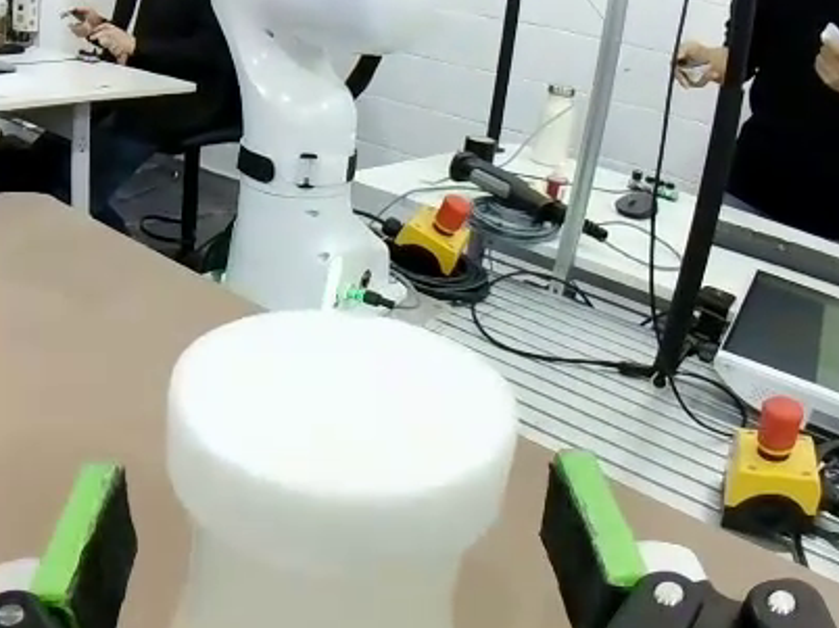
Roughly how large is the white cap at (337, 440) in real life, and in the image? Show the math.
Physical size ≈ 4.7 cm
Opposite edges: (170, 440), (514, 440)
Size in pixels = 514 − 170 = 344 px
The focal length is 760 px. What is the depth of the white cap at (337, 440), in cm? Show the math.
Distance = focal length × physical size ÷ size in pixels = 760 × 4.7 ÷ 344 = 10.4 cm
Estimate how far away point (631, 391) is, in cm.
72.5
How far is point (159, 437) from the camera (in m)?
0.364
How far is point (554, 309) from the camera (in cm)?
90.9
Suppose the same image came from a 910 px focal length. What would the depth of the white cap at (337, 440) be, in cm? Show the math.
Distance = focal length × physical size ÷ size in pixels = 910 × 4.7 ÷ 344 = 12.4 cm
